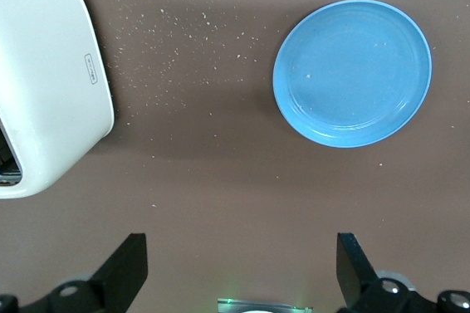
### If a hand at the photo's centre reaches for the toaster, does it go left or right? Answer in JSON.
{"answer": "left"}

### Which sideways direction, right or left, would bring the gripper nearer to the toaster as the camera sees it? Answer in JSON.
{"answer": "left"}

